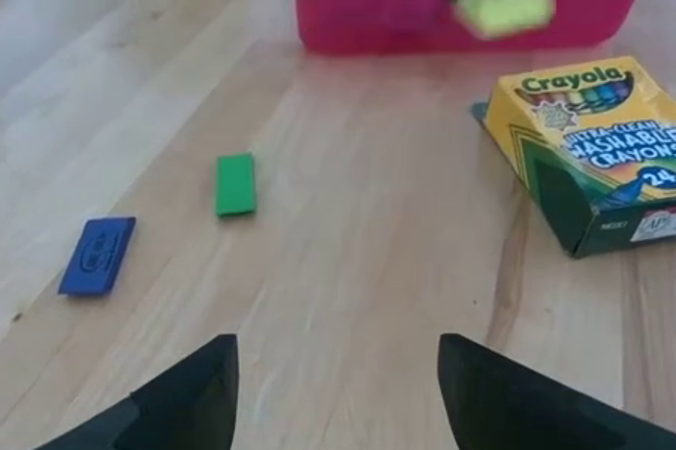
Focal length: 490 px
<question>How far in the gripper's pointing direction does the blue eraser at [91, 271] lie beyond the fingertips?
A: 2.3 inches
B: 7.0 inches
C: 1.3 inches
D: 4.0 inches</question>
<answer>D</answer>
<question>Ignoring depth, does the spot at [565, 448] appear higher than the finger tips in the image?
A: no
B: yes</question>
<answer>A</answer>
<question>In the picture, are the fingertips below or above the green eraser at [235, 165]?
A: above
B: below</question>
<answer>B</answer>
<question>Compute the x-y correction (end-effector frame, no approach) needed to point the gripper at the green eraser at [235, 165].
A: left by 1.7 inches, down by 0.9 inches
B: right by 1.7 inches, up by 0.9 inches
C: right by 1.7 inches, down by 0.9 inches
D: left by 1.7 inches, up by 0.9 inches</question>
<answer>D</answer>
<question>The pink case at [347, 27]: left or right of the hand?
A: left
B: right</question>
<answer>B</answer>
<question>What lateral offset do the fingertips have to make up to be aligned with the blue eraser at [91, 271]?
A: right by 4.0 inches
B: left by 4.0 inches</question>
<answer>B</answer>
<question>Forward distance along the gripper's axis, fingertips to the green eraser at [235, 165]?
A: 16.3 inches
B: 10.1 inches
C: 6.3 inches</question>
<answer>C</answer>
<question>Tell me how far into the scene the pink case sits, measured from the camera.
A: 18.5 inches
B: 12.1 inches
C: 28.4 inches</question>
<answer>B</answer>
